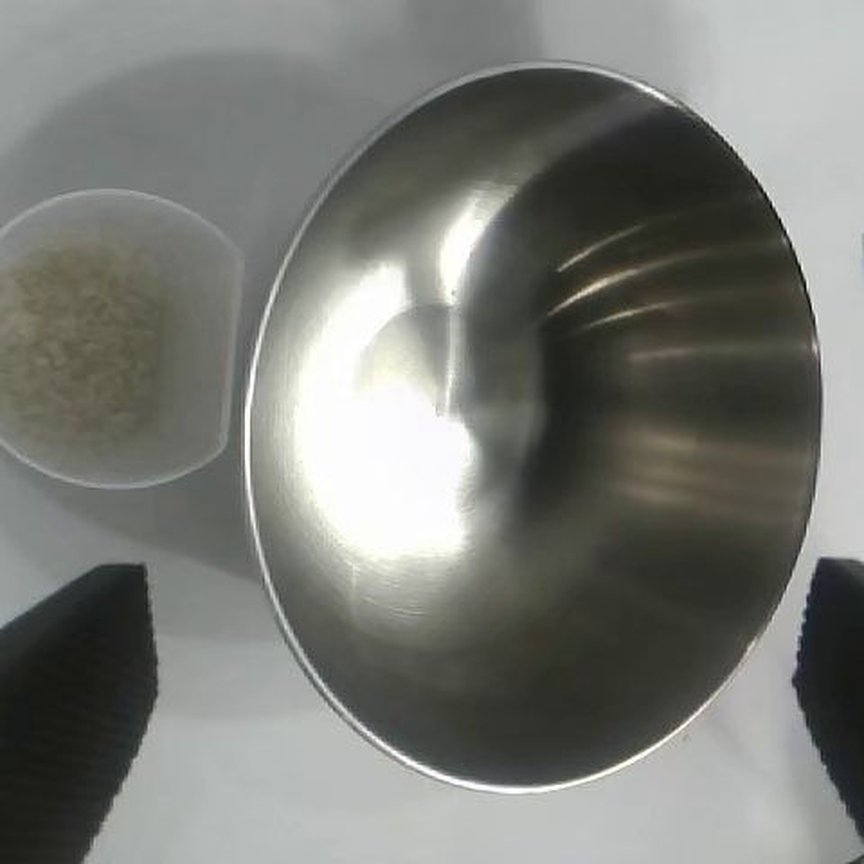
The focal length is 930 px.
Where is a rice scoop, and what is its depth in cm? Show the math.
Position in the image: (103, 335)
Edges: (72, 193), (72, 483)
Span in the image = 483 - 193 = 290 px
True span: about 8.5 cm
Distance = focal length * true span / span in the image = 930 * 8.5 / 290 = 27.3 cm
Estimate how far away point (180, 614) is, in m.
0.317
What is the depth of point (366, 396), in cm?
33.4
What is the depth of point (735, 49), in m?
0.403
